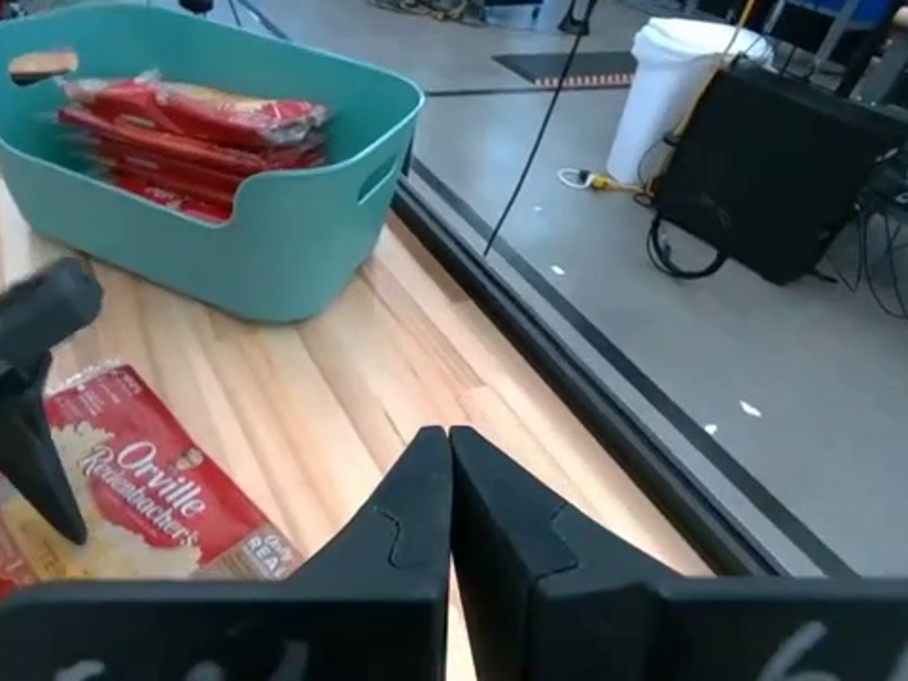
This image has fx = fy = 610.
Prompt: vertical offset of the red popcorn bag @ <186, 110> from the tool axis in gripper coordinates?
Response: Go 5.8 cm up.

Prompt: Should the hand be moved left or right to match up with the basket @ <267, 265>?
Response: I'm going with left.

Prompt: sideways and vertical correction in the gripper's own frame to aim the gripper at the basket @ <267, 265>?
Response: The gripper should go 8.5 cm left and 2.8 cm down.

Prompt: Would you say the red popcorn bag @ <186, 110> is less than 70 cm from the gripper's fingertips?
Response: yes

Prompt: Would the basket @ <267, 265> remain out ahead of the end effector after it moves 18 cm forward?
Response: yes

